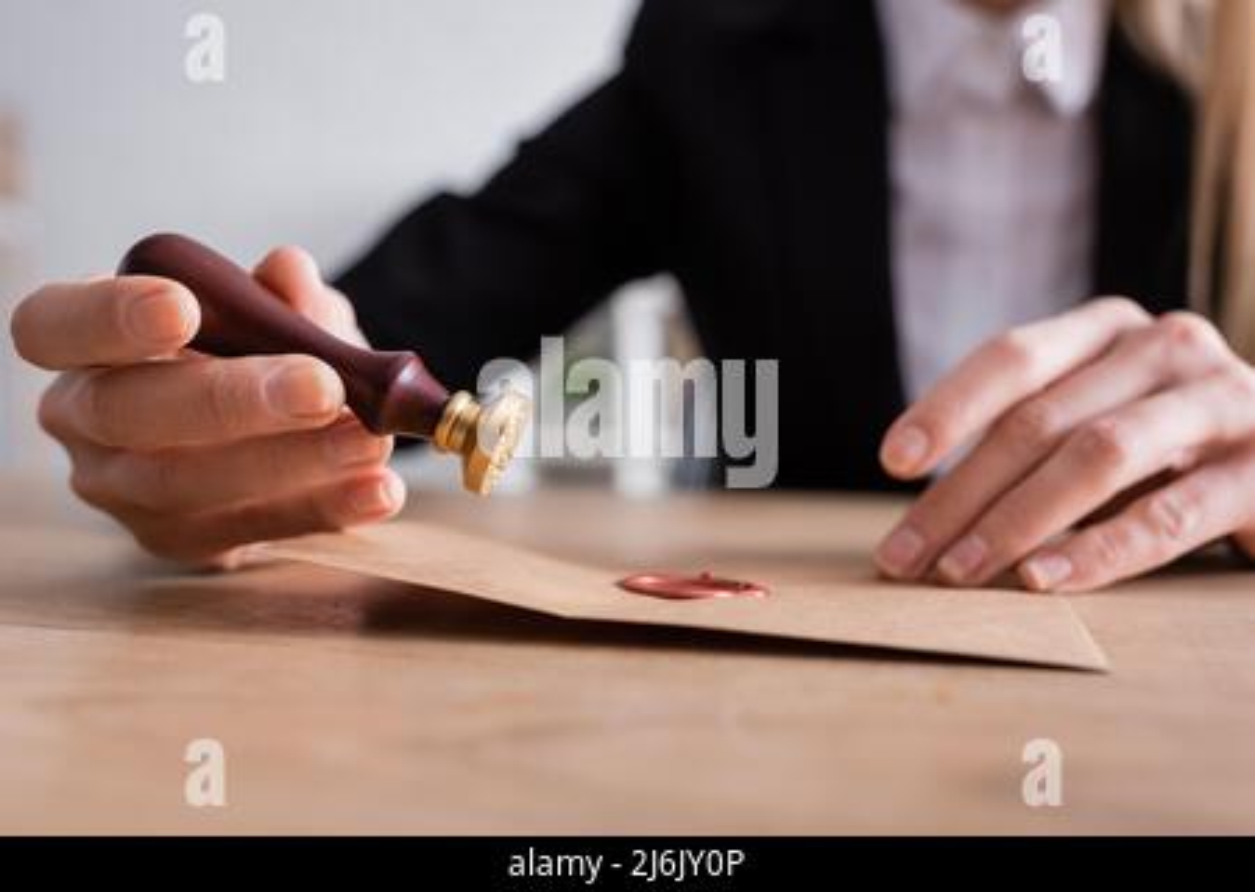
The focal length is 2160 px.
Please report the distance between the lens and the brass stamp head. Use inches.
17
Can you estimate how long the kraft paper envelope is, in inches?
7
